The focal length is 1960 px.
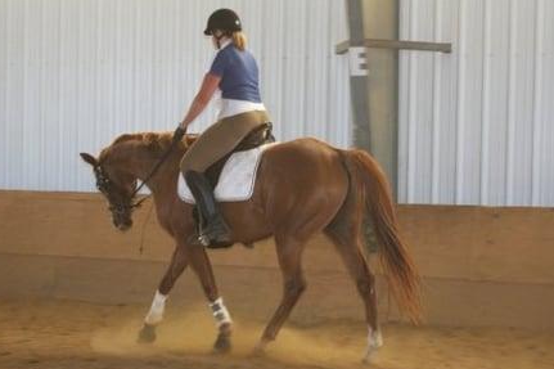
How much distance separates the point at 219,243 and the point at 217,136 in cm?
88

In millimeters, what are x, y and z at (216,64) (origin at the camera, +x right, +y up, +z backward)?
(-435, 860, -14083)

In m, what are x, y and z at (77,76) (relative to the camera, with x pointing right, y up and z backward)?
(-2.29, 1.24, -22.50)

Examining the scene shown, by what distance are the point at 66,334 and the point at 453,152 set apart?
4239mm

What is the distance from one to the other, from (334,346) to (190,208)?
6.08 feet

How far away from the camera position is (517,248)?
16.5 m

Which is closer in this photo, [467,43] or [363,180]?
[363,180]

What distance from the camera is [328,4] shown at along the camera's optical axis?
19578mm

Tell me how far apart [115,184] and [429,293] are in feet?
10.0

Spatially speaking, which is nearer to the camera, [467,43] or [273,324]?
[273,324]

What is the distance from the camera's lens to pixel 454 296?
1695 centimetres

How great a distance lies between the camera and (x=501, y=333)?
16162 mm

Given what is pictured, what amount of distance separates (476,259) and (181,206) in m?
3.27

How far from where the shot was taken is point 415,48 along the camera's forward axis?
18.2m

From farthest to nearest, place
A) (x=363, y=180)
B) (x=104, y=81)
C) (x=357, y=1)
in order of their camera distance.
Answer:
(x=104, y=81) > (x=357, y=1) > (x=363, y=180)

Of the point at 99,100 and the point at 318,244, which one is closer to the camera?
the point at 318,244

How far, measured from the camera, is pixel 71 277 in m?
20.4

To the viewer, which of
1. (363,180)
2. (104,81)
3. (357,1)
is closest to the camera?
(363,180)

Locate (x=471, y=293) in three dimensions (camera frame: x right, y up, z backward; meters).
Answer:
(1.67, -0.94, -16.81)

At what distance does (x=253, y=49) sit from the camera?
20.4 meters

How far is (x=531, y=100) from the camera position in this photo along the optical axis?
1777cm

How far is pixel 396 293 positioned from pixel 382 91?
4.53 m

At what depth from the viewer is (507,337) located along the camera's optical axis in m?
15.9
